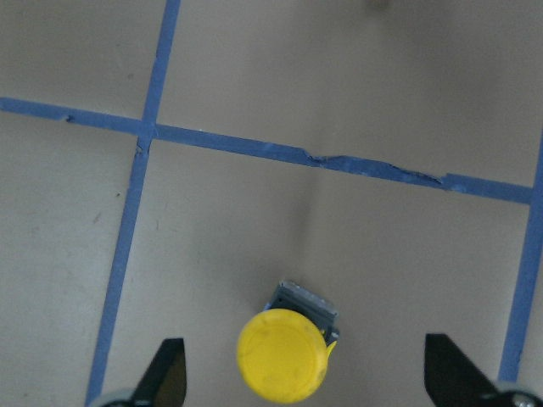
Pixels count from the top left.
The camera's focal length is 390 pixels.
Could you estimate how far the spot at column 163, row 271 is from the camera?
A: 5.8 centimetres
B: 12.0 centimetres
C: 25.2 centimetres
D: 2.8 centimetres
Answer: C
How far does the camera sit from the spot at column 337, row 186?
A: 10.9 centimetres
B: 5.0 centimetres
C: 23.7 centimetres
Answer: C
whats closer to the camera the spot at column 161, row 244 or the spot at column 298, row 298
A: the spot at column 161, row 244
B: the spot at column 298, row 298
Answer: B
From this vantage point, how far off is the spot at column 114, row 264?
A: 25.7 centimetres
B: 13.1 centimetres
C: 6.6 centimetres
Answer: A
Could you check if the spot at column 491, row 313 is closer to the camera than 30 centimetres?
A: Yes
B: No
Answer: A
